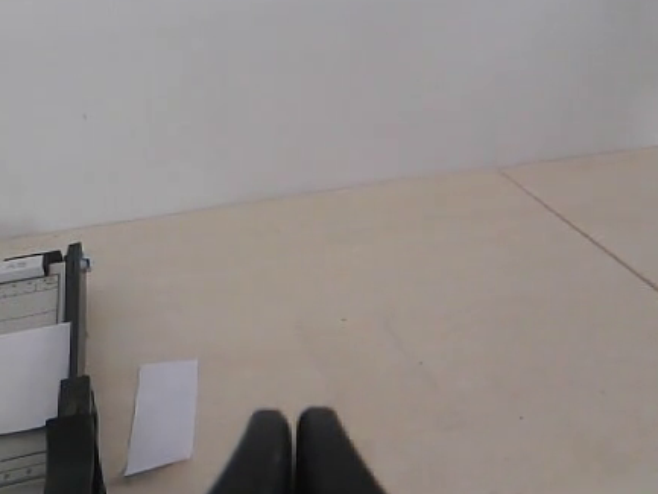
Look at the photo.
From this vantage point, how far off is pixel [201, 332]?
approx. 51.4 centimeters
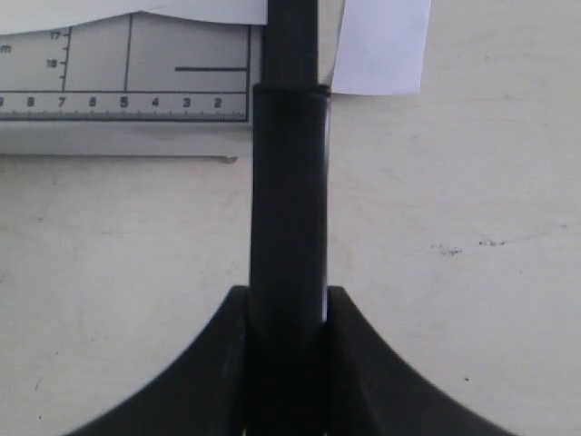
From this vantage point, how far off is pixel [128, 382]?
approx. 16.5 centimeters
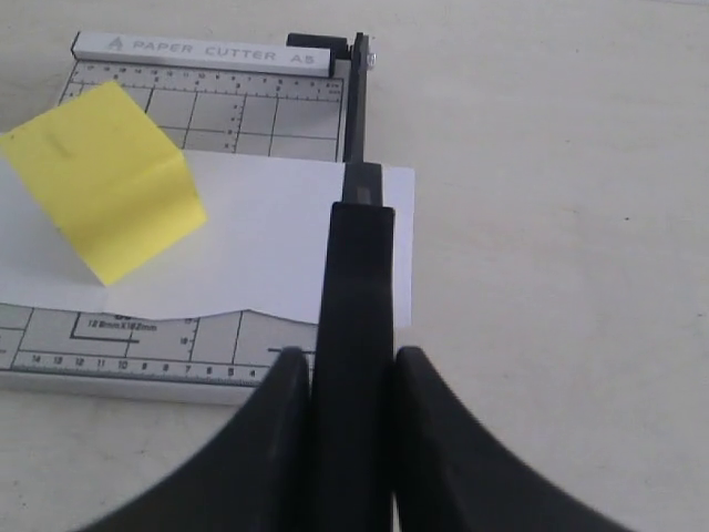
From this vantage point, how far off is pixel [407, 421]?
approx. 9.0 centimeters
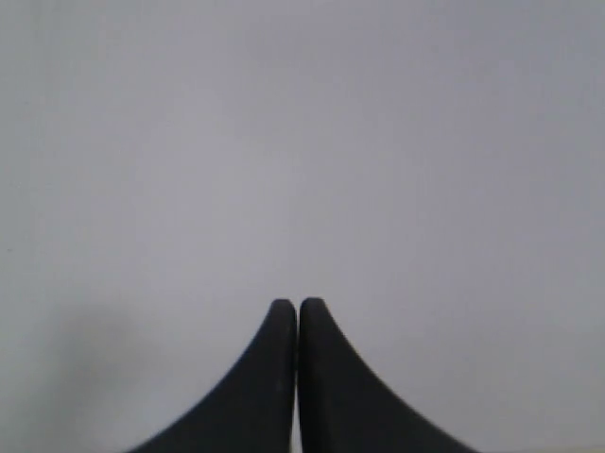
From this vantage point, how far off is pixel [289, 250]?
approx. 67.1 centimeters
